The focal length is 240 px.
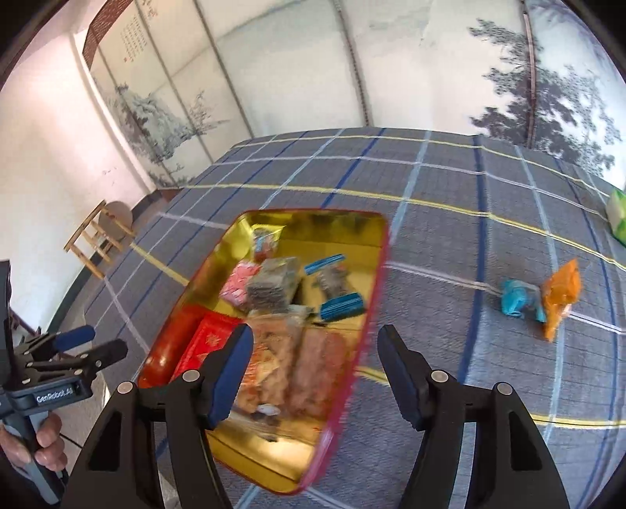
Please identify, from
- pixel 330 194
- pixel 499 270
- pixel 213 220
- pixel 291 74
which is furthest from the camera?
pixel 291 74

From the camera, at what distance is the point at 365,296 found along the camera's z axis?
220mm

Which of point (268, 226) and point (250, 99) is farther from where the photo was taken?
point (250, 99)

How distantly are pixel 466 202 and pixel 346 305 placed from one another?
0.704 feet

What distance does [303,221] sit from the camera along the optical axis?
26.3cm

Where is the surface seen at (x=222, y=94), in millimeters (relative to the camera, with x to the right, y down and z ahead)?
(-384, -714, 770)

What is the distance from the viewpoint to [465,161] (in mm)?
321

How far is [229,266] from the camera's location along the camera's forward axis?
27.2 centimetres

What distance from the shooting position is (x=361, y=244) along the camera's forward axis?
259 mm

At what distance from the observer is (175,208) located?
1.627 ft

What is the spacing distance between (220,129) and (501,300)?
121.8 cm

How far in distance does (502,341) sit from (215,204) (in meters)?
0.485

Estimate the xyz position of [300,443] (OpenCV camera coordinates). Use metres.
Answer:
(-0.010, 0.137, 0.149)

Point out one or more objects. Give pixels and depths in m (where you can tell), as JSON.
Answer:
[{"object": "gold tin", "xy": [352, 223], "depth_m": 0.238}, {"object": "green packet", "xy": [618, 213]}, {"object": "blue candy", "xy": [516, 300], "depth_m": 0.147}, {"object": "orange packet", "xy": [561, 293]}]

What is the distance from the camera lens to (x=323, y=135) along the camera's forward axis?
1.716ft

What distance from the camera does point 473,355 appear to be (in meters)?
0.154

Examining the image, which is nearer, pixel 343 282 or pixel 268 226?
pixel 343 282

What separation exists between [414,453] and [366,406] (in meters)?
0.055
